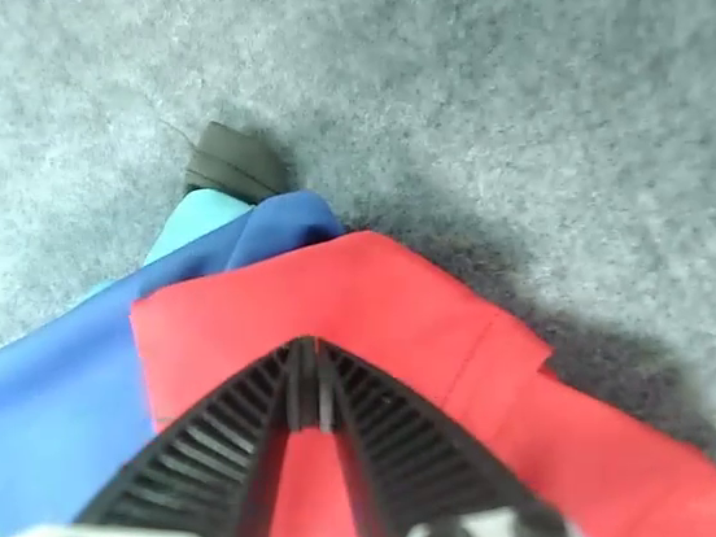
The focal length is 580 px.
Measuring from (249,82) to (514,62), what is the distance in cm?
8.5

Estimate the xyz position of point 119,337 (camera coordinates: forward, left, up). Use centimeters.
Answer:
(16.7, 6.8, -2.0)

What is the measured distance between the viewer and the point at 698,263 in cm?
18.4

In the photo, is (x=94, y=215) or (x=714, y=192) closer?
(x=714, y=192)

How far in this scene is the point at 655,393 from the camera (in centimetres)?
20.0

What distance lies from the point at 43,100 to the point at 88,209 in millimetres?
42

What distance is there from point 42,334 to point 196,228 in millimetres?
53

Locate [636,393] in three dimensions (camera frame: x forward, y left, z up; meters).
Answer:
(0.201, -0.094, -0.042)

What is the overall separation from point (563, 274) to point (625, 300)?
2.1 cm

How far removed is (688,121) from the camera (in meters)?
0.171

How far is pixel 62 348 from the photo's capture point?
0.167 m

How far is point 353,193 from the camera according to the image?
0.647 feet

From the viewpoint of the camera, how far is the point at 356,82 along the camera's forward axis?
0.186m

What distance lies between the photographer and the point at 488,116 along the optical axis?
0.181m

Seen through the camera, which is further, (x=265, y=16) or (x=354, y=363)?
(x=265, y=16)

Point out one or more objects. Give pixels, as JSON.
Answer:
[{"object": "red shirt", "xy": [404, 318]}]

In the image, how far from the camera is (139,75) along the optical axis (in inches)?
7.85

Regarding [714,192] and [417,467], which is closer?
[417,467]
